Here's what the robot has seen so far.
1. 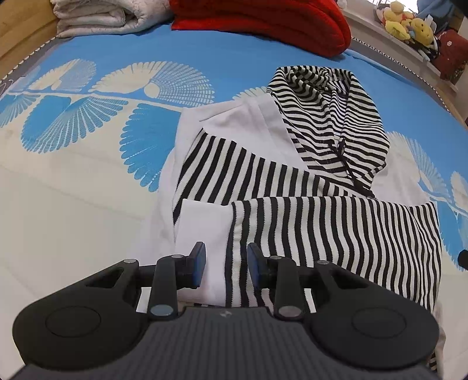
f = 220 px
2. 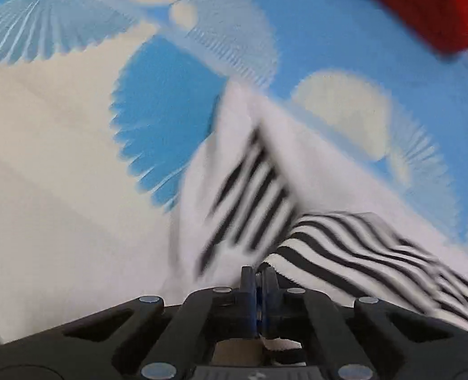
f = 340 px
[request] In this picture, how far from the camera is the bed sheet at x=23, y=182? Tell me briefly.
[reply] Maybe 8.1 inches.
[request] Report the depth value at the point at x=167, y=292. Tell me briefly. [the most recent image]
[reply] Its depth is about 8.4 inches.
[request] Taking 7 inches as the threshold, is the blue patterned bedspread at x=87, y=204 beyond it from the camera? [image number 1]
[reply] Yes
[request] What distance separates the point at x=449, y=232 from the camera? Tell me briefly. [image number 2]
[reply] Roughly 13.9 inches from the viewpoint.
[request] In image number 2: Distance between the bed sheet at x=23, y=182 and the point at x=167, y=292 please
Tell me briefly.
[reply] About 5.1 inches.
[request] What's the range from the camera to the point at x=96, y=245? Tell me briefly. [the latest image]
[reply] Close to 8.3 inches.
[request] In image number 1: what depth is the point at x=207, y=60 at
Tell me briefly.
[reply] It's 17.2 inches away.
